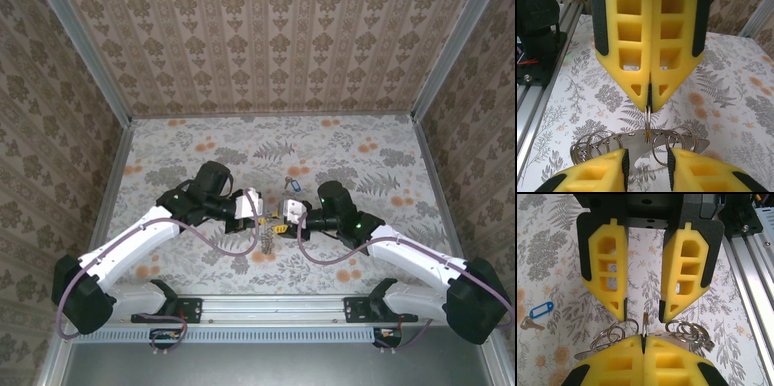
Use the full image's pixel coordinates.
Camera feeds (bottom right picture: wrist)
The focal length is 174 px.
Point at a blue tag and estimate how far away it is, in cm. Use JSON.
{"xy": [541, 310], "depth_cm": 34.1}
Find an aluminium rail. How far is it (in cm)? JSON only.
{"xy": [759, 276], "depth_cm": 30.7}
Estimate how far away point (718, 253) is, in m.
0.100
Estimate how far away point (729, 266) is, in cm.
32.3
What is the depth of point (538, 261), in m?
0.403
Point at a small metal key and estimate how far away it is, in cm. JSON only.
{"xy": [529, 324], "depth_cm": 33.1}
